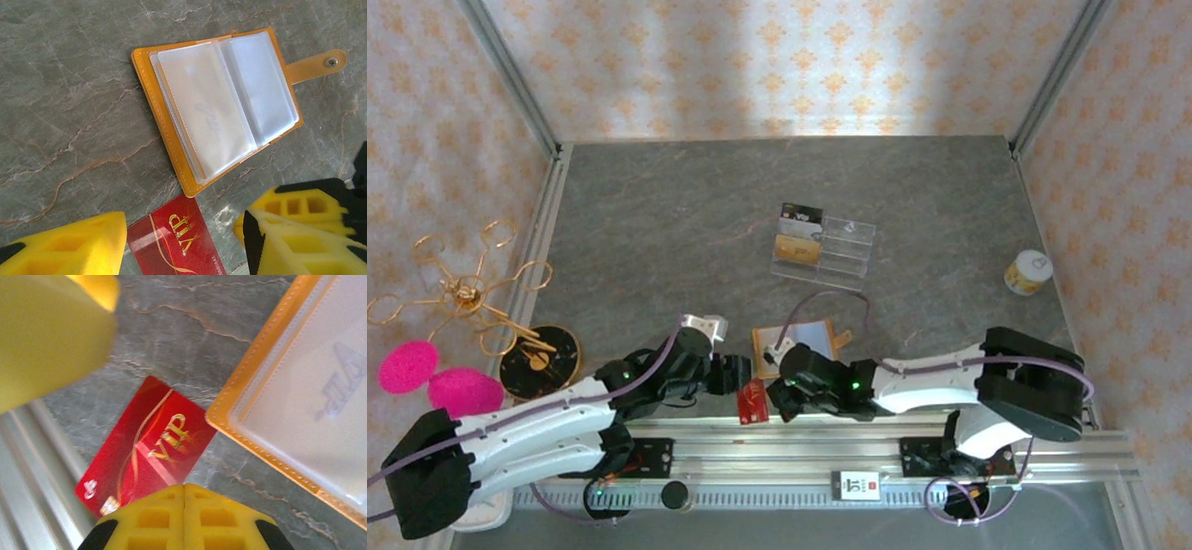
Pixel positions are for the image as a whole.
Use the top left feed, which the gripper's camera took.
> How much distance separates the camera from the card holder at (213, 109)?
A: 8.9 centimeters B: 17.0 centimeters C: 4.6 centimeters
B
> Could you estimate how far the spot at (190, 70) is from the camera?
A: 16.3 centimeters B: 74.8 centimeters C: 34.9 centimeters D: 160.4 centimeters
A
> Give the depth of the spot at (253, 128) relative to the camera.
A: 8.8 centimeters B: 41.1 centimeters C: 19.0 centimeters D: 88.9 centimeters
C
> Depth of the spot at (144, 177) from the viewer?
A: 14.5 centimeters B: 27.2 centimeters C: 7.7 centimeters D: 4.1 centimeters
A
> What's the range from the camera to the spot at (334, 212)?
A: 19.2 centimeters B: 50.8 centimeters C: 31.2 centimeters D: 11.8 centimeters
D
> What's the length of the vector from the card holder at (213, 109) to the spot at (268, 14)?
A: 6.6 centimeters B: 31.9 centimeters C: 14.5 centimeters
C
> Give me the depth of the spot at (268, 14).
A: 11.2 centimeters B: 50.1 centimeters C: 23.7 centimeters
C
